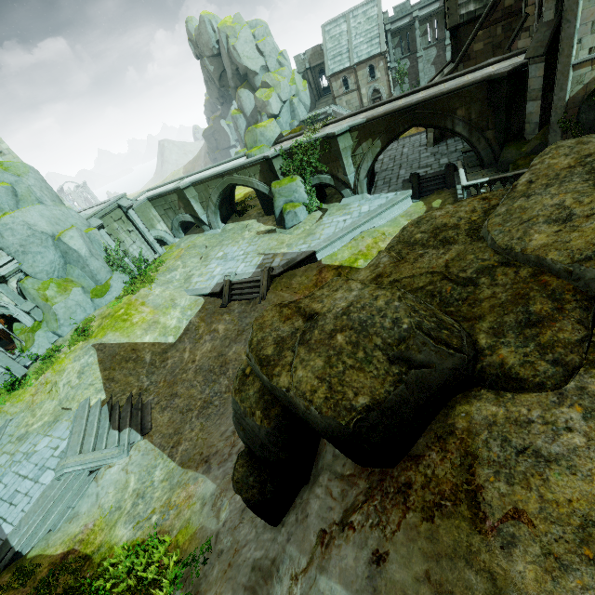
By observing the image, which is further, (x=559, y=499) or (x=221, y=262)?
(x=221, y=262)

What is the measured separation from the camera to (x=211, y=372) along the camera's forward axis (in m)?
15.4

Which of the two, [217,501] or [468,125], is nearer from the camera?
[217,501]

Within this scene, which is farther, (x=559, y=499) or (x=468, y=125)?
(x=468, y=125)

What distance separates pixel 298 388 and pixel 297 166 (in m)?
21.5

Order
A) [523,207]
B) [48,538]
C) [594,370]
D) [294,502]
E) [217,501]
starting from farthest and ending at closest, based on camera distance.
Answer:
[48,538] → [217,501] → [294,502] → [523,207] → [594,370]

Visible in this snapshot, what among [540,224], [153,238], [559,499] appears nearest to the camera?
[559,499]

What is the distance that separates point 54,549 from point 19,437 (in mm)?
8011

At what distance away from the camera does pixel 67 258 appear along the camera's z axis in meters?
20.9

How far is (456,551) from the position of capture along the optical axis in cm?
270

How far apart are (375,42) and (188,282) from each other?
43401 mm

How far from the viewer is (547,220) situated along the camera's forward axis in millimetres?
3996

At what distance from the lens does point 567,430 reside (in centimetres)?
272

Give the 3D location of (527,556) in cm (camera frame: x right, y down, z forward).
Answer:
(184, 207, 238)

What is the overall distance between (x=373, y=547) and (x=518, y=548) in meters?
1.41

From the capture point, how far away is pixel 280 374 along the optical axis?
3889mm

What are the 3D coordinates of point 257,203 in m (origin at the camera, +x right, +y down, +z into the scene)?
(-4.10, -9.79, 30.88)

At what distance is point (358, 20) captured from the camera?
4188 centimetres

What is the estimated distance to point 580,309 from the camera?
330 centimetres

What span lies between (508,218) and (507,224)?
0.15m

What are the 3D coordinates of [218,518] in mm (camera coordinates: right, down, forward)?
(-1990, 5592, 7535)

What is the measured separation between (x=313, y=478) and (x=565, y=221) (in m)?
5.08

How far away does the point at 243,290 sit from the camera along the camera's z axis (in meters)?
19.3
